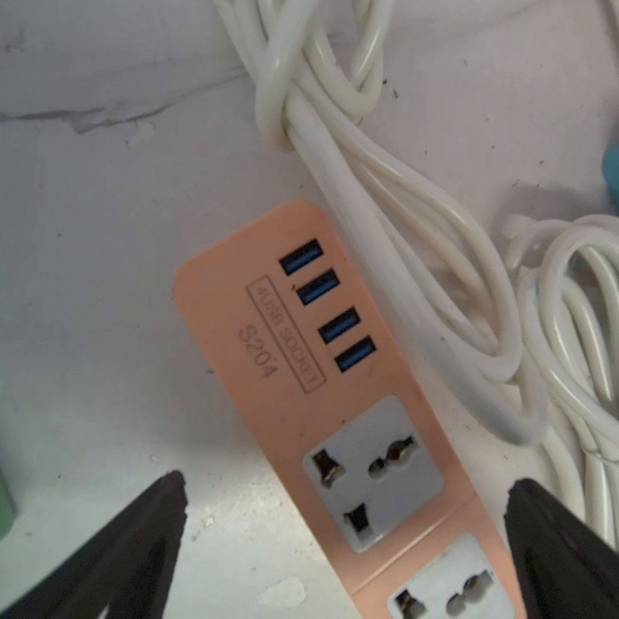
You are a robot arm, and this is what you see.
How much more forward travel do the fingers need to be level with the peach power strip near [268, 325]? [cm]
2.5 centimeters in the pointing direction.
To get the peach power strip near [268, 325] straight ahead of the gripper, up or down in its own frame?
Go up.
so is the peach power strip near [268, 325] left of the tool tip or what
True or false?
True
